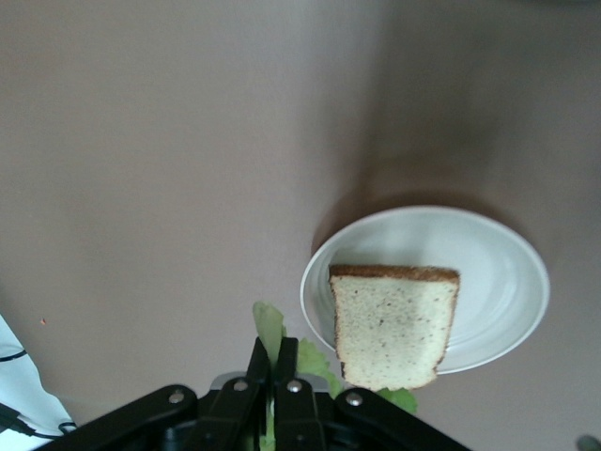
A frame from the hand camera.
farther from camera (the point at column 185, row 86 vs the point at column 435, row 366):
the point at column 435, row 366
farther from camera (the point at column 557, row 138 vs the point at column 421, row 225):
the point at column 421, row 225
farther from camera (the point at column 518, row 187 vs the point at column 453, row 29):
the point at column 518, row 187
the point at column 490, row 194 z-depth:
26.4 cm
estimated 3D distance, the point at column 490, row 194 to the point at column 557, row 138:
5.3 cm
